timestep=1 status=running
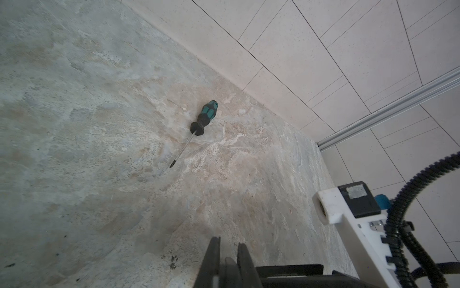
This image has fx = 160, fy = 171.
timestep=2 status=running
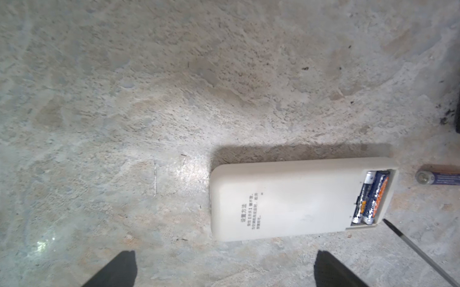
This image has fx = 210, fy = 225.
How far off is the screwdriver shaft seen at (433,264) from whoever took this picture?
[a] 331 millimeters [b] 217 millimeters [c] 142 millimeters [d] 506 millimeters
[b]

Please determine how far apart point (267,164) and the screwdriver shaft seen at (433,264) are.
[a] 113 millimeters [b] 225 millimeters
[b]

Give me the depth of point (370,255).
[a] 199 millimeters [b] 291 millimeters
[a]

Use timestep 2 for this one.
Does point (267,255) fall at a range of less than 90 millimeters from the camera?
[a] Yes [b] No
[b]

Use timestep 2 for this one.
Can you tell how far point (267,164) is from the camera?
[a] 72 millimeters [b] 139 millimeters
[b]

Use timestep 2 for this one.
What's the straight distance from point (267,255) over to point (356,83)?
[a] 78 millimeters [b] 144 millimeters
[b]

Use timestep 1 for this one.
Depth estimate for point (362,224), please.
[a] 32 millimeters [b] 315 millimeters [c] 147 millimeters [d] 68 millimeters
[c]

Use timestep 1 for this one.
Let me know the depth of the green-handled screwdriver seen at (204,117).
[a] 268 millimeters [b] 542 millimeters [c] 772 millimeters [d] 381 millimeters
[a]

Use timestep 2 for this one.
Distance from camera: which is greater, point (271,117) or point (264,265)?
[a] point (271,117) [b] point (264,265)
[b]

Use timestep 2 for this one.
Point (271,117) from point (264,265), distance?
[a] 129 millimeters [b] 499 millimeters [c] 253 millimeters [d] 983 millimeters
[a]

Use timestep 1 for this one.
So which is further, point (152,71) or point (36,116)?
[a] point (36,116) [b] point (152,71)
[b]

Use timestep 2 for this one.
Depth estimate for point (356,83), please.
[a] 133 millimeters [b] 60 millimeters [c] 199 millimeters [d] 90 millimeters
[a]

